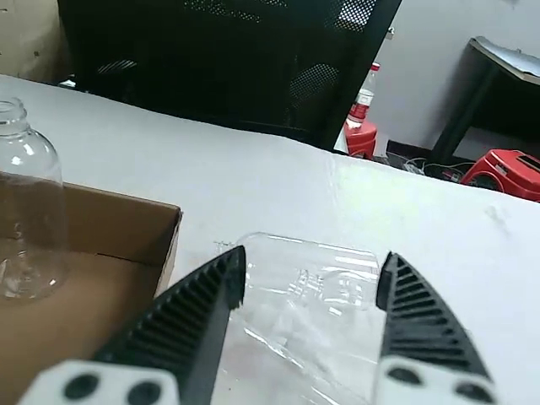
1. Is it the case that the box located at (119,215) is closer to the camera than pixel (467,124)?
Yes.
